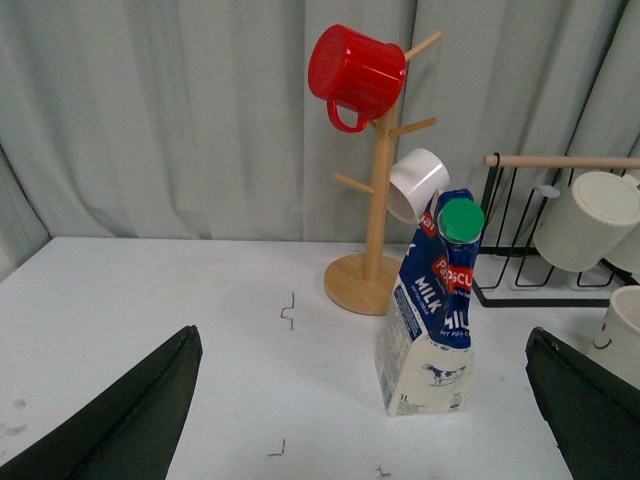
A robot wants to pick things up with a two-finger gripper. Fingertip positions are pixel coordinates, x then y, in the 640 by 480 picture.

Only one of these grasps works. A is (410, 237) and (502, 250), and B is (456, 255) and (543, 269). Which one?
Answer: A

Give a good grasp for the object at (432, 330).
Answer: [[415, 207], [492, 257]]

